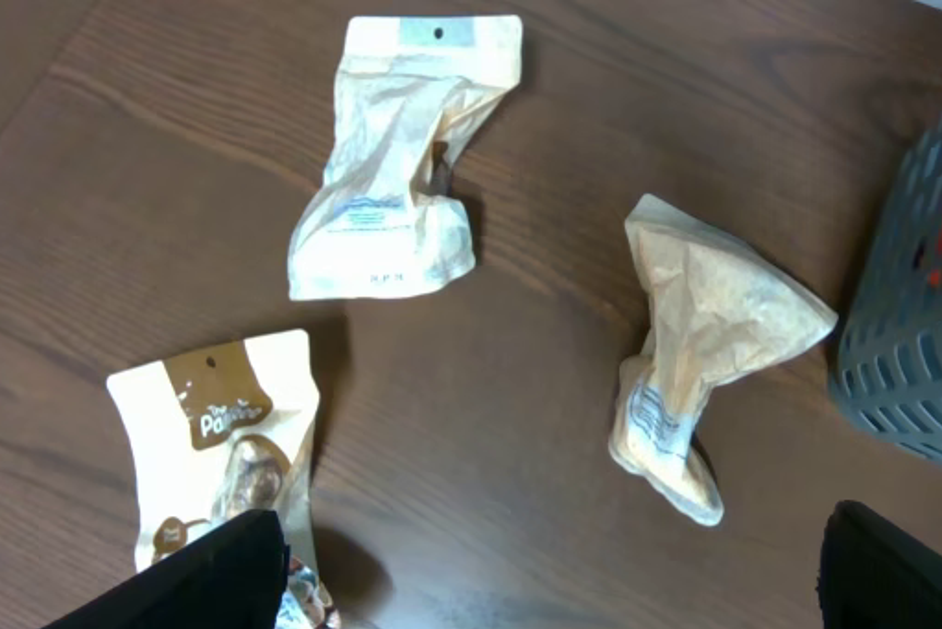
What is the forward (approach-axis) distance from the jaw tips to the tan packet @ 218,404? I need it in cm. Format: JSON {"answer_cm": 26.2}
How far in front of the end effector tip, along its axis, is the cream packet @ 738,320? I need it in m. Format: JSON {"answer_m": 0.280}
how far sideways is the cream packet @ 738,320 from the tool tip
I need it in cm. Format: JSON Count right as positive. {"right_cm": 14.4}
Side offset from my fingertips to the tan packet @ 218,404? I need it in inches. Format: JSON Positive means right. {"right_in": -7.7}
